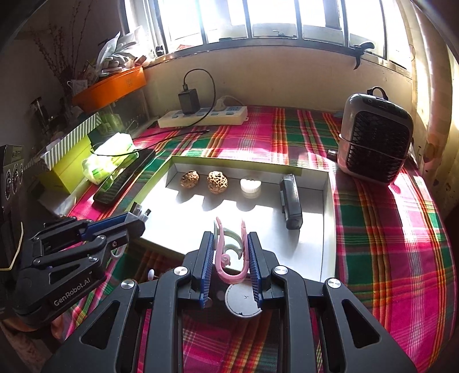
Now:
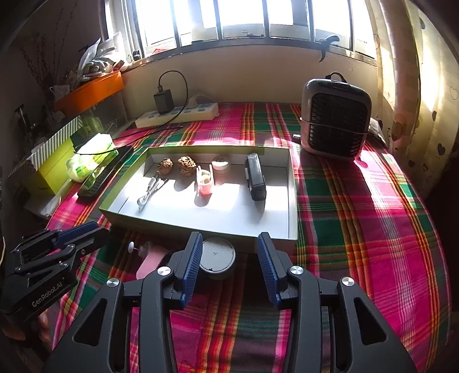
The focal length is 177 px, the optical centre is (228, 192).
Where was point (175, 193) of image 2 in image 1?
[202, 213]
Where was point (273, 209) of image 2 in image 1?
[308, 242]
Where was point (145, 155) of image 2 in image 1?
[168, 164]
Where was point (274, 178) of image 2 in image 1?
[309, 204]
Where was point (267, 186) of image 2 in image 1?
[303, 214]
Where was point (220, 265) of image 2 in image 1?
[250, 309]
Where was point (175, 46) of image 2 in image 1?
[201, 42]
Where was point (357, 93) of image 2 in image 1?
[401, 115]
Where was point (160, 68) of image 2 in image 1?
[186, 65]
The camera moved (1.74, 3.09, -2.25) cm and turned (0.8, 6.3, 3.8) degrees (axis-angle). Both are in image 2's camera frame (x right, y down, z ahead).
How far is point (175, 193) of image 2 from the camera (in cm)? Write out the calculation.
In image 1: (202, 213)
Lens distortion: small
With the camera's turn undone = (202, 213) rotated by (-0.8, -6.3, -3.8) degrees = (183, 218)
Shift in y = 218 − 193 = 25 px
Pixels from centre = 218 − 192 = 26 px
Depth = (focal length × move down − pixels from centre × move ahead) ÷ shift = (177 × 3.09 − 26 × (-2.25)) ÷ 25 = (546.93 − (-58.5)) ÷ 25 = 605.43 ÷ 25 = 24.2 cm
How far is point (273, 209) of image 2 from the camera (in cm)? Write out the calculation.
In image 1: (308, 242)
Lens distortion: too large to triangulate
Depth ≈ 20.8 cm
